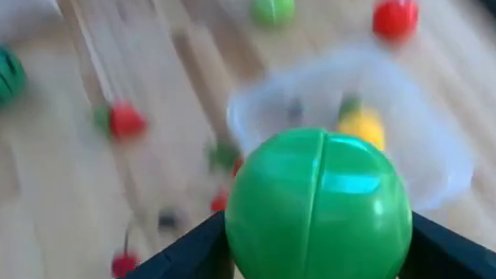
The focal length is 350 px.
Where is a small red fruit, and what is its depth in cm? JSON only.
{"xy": [395, 16], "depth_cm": 41.0}
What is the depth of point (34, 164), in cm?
32.5
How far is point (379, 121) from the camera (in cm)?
38.6
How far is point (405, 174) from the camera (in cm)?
36.4
